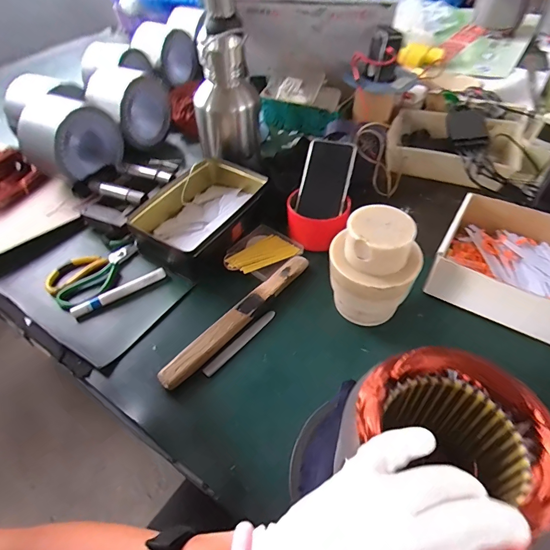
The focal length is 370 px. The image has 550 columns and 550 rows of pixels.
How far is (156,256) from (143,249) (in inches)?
1.27

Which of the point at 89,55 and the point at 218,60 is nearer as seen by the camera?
the point at 218,60

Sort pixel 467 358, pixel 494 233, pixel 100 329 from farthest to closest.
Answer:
pixel 494 233, pixel 100 329, pixel 467 358

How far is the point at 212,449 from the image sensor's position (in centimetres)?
42.9

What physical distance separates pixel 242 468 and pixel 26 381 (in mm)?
1278

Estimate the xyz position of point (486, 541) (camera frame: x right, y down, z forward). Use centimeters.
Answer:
(11.1, 13.9, 19.5)

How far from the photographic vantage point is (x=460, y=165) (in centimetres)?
68.7

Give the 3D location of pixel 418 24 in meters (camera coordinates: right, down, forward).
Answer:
(0.446, -0.781, 1.161)

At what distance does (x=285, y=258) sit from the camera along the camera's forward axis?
24.14 inches

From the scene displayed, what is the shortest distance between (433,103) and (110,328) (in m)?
0.823

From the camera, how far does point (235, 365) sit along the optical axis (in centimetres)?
49.9

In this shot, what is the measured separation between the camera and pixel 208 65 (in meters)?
0.665

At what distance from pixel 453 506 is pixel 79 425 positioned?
140.2 centimetres

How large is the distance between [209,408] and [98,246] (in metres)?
0.387

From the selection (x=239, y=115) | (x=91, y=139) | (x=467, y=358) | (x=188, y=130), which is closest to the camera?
(x=467, y=358)

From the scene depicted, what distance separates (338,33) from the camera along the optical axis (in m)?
0.789

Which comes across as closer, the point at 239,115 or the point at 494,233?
the point at 494,233

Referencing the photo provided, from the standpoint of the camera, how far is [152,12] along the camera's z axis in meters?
1.291

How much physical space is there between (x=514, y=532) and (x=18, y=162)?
1.024 m

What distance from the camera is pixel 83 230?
69.4cm

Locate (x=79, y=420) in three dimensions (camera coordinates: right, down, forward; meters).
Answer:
(-0.681, 0.507, 1.298)

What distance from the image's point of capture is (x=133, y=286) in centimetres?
58.0

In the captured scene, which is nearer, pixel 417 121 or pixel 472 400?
pixel 472 400
